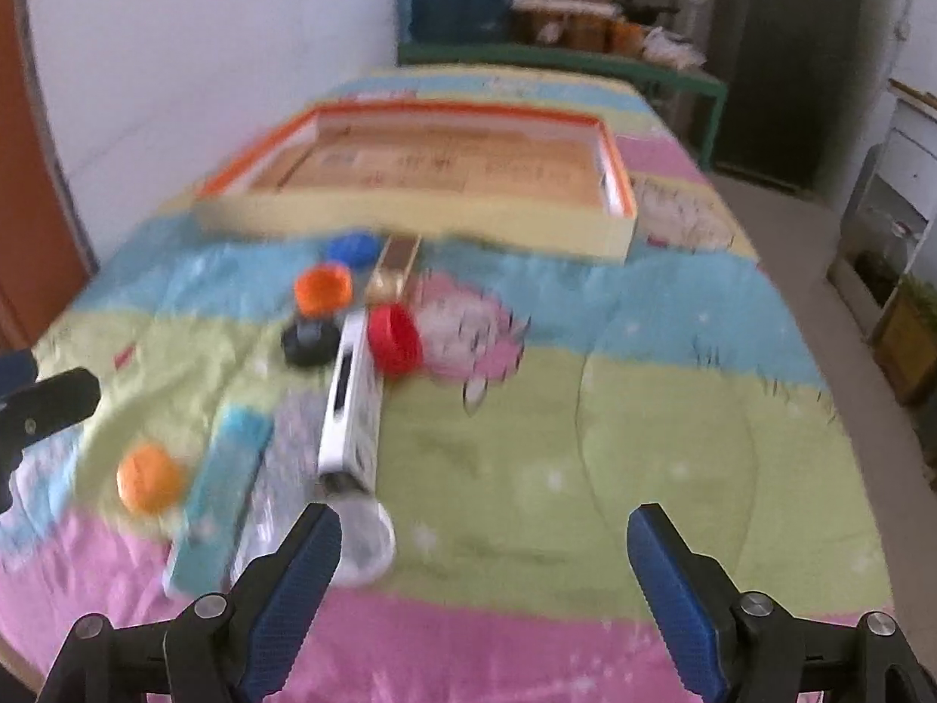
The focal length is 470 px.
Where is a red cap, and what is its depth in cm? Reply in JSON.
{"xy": [392, 337], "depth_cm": 18.6}
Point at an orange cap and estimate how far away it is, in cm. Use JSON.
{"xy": [149, 476], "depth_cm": 14.8}
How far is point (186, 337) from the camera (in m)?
0.21
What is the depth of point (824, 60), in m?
1.27
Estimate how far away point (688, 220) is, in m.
0.32
